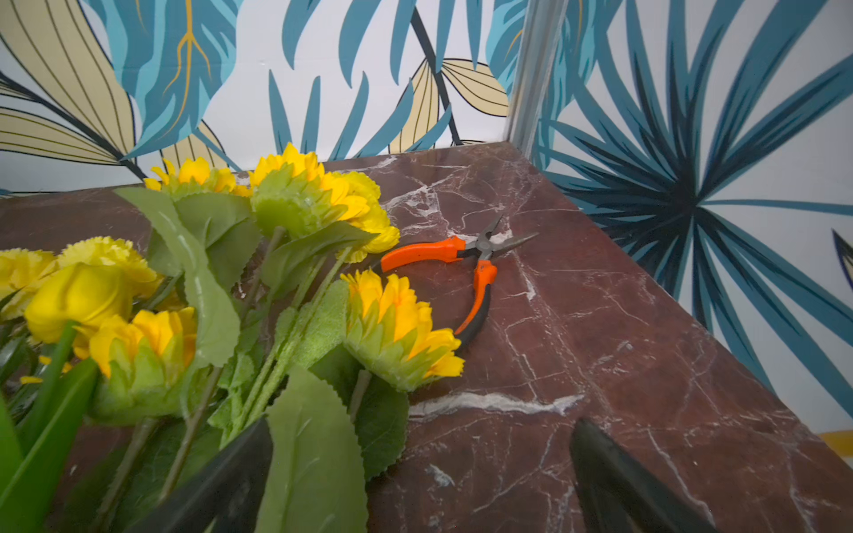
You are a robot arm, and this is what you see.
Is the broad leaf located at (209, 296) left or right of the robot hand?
The answer is left.
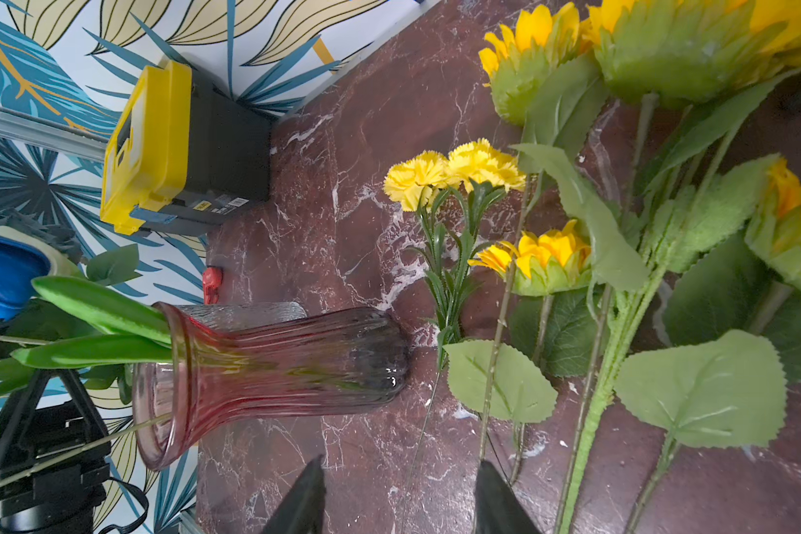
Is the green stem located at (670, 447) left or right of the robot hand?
The answer is right.
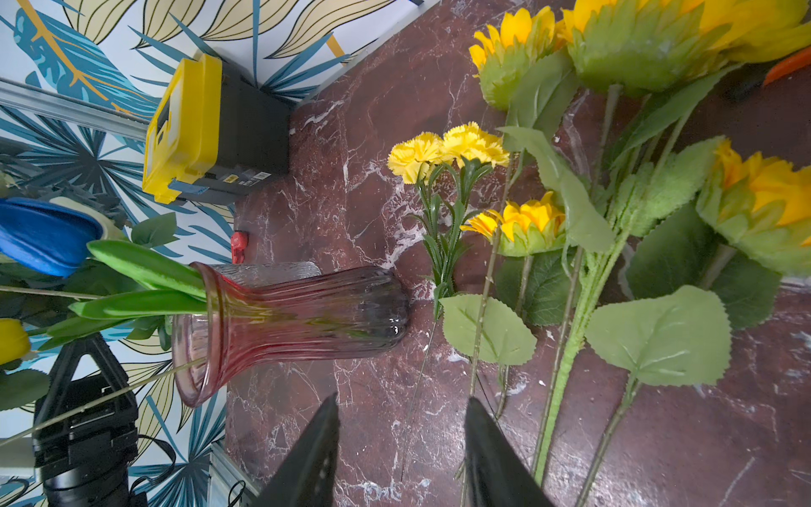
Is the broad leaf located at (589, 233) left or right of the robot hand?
The answer is right.
